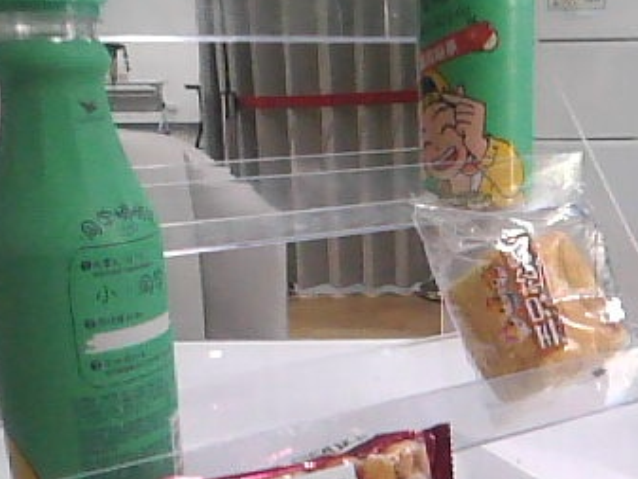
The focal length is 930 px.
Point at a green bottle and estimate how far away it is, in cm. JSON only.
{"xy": [474, 57], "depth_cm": 48.5}
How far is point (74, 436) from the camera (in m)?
0.34
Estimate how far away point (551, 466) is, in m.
0.65
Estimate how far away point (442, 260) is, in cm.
49.4
